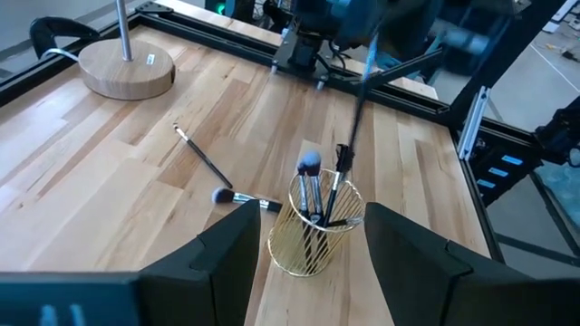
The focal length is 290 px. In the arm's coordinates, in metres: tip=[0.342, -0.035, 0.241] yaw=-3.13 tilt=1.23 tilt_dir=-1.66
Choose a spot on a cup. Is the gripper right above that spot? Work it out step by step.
Cup: pixel (317, 236)
Going straight down, the gripper lands: below the picture
Offset right in the picture ≈ 0.055 m
Offset up in the picture ≈ 0.101 m
Picture right, in the arm's axes = (cos(yaw), sin(yaw)) = (cos(-3.13), sin(-3.13)) = (-1.000, -0.012)
Picture up, in the arm's axes = (-sin(yaw), cos(yaw)) = (0.012, -1.000)
Move = offset right × picture right + offset up × picture up = 0.055 × (-1.000, -0.012) + 0.101 × (0.012, -1.000) = (-0.054, -0.102) m
New position = tip + move = (0.342, -0.035) + (-0.054, -0.102) = (0.288, -0.137) m
Length of the move = √((-0.054)² + (-0.102)²) = 0.115 m
Lined up (within 0.02 m)? 0.115 ≥ 0.02, so no
